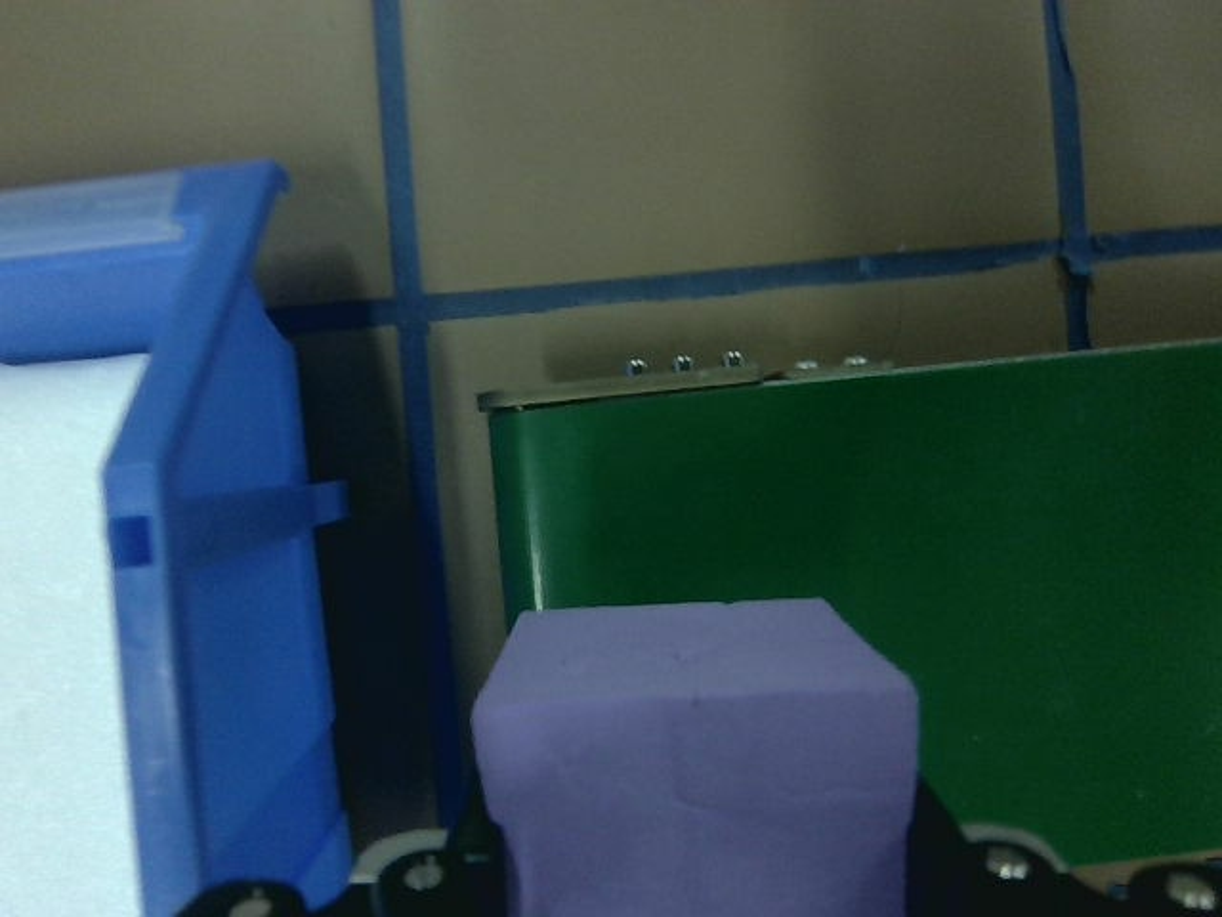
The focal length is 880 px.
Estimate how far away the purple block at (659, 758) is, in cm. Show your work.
Actual size ≈ 6.4 cm
Edges: (476, 758), (917, 758)
Size in the image = 917 − 476 = 441 px
Depth = focal length × actual size ÷ size in the image = 880 × 6.4 ÷ 441 = 12.8 cm
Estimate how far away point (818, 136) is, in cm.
31.7
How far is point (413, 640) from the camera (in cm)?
31.4
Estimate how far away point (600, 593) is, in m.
0.247
